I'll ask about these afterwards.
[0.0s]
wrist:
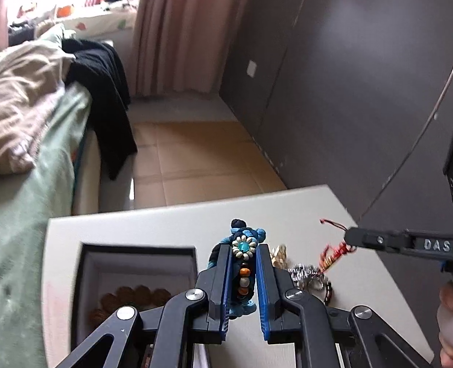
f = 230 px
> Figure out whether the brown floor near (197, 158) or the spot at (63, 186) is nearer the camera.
The spot at (63, 186).
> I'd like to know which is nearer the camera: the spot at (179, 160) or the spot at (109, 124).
The spot at (109, 124).
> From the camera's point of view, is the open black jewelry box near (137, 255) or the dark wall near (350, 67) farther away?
The dark wall.
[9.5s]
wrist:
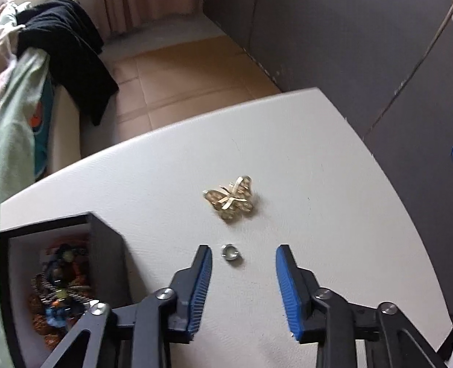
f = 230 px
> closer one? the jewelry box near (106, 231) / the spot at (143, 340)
The spot at (143, 340).
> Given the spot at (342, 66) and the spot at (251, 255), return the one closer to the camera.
The spot at (251, 255).
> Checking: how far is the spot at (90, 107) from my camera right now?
~720 millimeters.
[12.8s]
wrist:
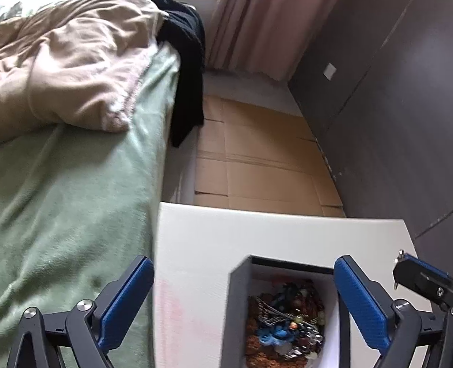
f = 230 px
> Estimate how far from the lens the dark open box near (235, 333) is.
~141 millimeters.
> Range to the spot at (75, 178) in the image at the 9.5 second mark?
~188 millimeters.
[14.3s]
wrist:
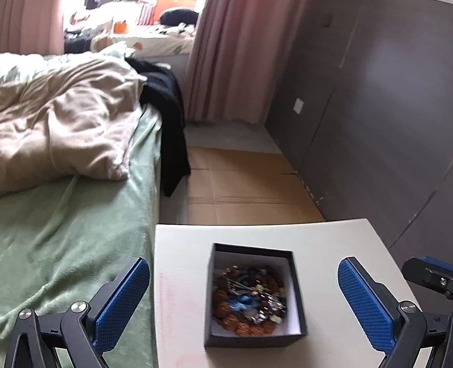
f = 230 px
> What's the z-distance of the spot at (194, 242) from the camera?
~320 millimeters.
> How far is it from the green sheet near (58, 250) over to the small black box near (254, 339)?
~289 millimeters.
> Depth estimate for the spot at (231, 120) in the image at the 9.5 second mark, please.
~224 millimeters.
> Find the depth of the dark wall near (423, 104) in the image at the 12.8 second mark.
~530 millimeters.
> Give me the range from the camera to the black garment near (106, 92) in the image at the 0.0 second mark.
~640 millimeters.
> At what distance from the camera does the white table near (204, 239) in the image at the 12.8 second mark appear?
~228 millimeters.
